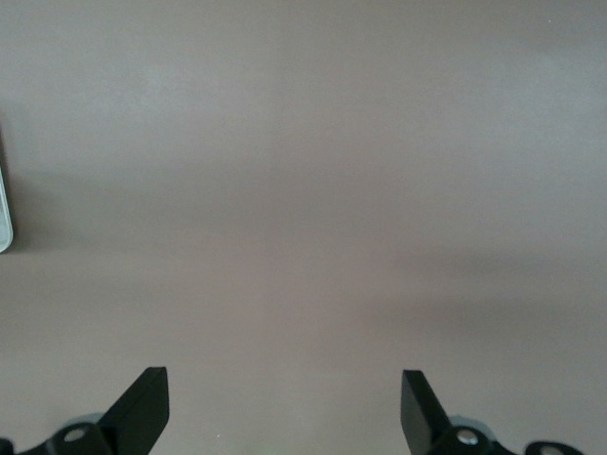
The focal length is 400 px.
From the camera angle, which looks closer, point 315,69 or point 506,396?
point 315,69

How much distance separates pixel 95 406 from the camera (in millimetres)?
652

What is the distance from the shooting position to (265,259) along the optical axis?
0.591 meters

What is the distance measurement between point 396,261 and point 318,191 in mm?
155

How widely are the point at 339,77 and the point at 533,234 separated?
0.358m

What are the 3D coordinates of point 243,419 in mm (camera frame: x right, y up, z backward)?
(-98, -316, -645)

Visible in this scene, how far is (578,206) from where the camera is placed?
1.820 feet

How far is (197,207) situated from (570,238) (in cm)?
54.6

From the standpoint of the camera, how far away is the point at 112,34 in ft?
1.770

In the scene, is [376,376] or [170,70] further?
[376,376]

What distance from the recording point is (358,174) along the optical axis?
22.07 inches

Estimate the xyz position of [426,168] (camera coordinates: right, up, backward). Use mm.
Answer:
(173, 83, -554)

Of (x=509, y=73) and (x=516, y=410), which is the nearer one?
(x=509, y=73)

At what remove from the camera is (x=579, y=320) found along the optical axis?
0.588 metres

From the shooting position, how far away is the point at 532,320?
59.1 cm

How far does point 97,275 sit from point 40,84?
10.98 inches

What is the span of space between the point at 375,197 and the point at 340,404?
1.111ft

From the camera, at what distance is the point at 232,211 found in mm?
579

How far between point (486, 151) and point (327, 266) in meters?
0.278

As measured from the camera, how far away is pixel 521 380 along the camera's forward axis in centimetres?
61.1

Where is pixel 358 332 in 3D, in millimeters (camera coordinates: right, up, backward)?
(85, -162, -607)
